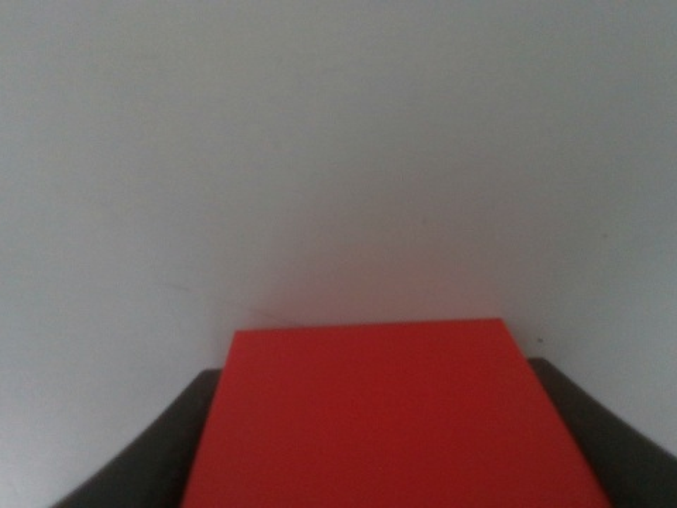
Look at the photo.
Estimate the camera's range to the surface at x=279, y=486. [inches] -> About 3 in from the camera.
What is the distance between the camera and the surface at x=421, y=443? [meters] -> Close to 0.09 m.
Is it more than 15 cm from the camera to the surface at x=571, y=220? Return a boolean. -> False
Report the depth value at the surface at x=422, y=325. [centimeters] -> 12 cm or so.
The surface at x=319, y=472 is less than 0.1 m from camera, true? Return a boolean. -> True
